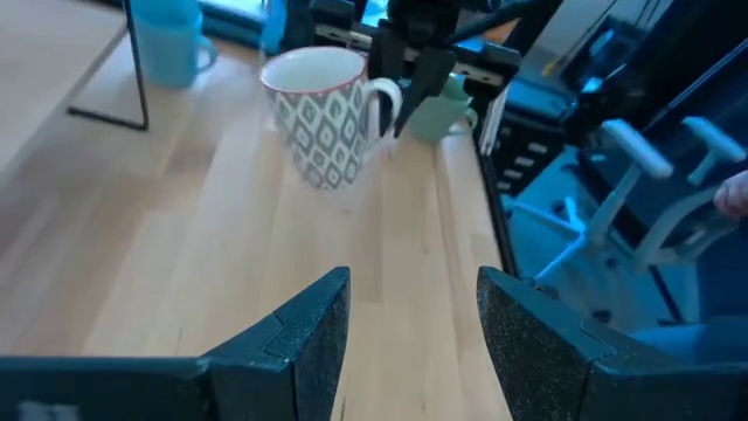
Query: I need to point straight at the mug at column 329, row 140. How much left/right, how much up/down?
Result: Left by 1.8 inches, up by 0.4 inches.
Query: How far forward must the end effector still travel before its fingertips come level with the mug at column 329, row 140?
Result: 7.3 inches.
